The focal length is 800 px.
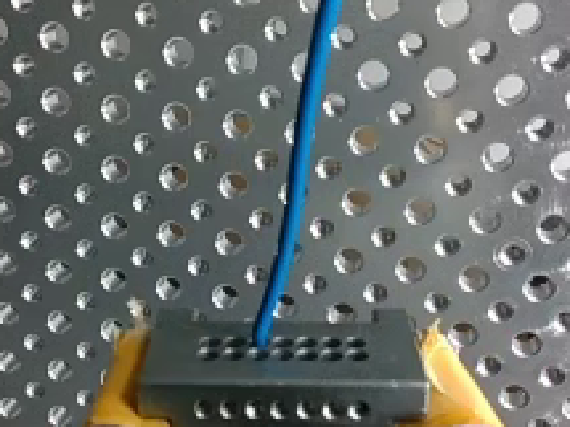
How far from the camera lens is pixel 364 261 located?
25.9 cm

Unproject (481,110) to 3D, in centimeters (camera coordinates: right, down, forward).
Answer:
(5.8, -3.0, 23.8)

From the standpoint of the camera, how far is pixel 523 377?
0.264 metres

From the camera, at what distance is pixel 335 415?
0.112 metres

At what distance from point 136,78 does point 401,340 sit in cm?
15.9

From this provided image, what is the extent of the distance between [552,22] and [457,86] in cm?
3.1

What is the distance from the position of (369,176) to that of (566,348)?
8.5 centimetres

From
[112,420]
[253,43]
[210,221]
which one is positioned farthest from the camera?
[210,221]

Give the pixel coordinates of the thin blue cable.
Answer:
(303, 144)

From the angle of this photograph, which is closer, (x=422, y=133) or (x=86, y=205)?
(x=422, y=133)

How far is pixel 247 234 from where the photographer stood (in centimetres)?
26.2

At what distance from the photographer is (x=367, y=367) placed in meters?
0.115

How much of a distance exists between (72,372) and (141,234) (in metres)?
0.064

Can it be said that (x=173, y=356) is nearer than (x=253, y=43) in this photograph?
Yes

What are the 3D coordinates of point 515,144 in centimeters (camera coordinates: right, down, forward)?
(6.9, -2.0, 24.0)

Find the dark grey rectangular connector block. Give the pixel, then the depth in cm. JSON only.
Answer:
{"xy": [285, 369], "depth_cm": 11.5}

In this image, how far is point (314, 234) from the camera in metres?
0.260

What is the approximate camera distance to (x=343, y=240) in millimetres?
258

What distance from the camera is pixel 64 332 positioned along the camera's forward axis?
0.286m
